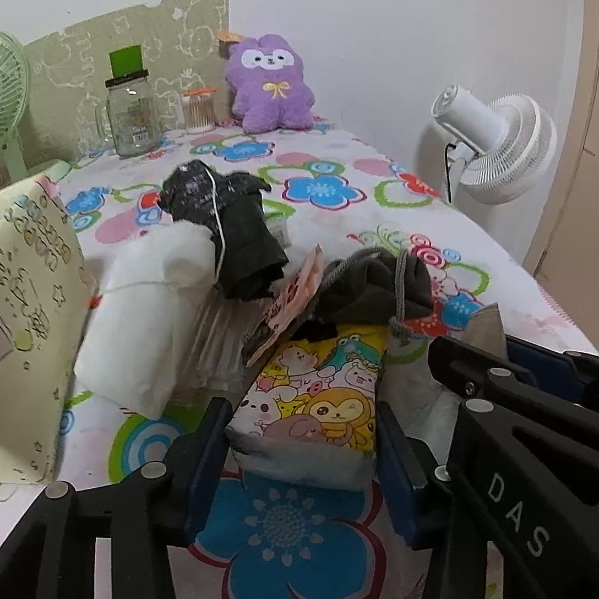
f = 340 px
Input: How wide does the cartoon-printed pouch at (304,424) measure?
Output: Just about 4.5 cm.
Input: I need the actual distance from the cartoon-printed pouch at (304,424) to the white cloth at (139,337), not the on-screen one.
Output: About 8.3 cm apart.
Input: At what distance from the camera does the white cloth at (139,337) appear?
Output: About 13.7 cm from the camera.
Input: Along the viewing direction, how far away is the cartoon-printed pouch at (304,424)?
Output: Approximately 10.4 cm.
